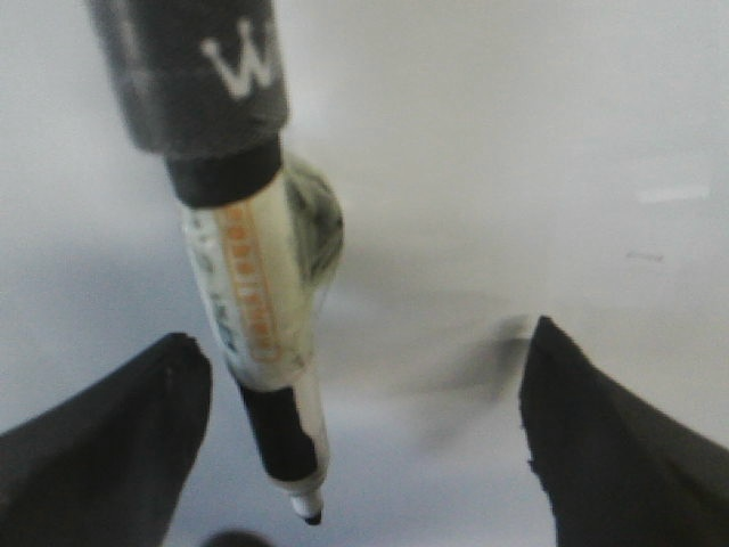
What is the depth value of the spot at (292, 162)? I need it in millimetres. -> Roughly 98 millimetres.
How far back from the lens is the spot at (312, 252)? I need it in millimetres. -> Roughly 93 millimetres.
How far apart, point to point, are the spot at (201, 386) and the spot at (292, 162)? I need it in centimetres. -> Roughly 4.5 centimetres.
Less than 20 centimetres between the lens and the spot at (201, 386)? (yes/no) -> Yes.
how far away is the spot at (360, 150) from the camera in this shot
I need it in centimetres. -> Roughly 10.2 centimetres.
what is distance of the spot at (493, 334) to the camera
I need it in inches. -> Roughly 5.1 inches.
